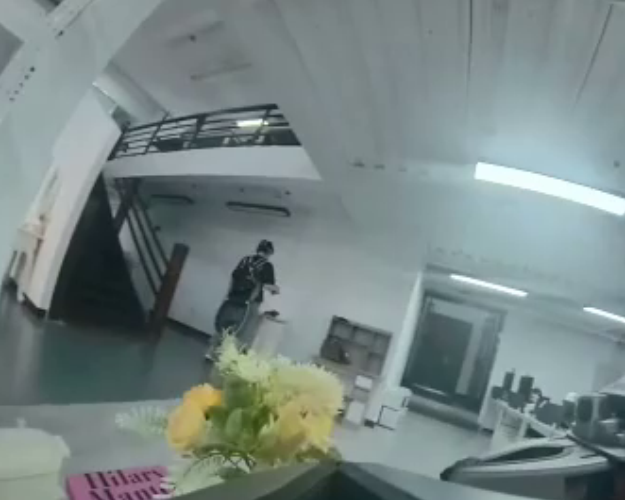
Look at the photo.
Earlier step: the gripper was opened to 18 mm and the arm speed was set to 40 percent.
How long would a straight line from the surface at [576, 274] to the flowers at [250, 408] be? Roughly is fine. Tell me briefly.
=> Somewhere around 4.7 m.
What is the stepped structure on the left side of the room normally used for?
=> It is normally used for walking up or down between floors.
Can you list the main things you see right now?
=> I see a bunch of yellow and orange flowers, a pink book, a person, a staircase, a railing, a shelf unit, a dark door and ceiling lights.
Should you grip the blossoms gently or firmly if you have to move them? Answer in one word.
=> Gently
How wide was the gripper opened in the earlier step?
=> The gripper was opened to 18 mm.
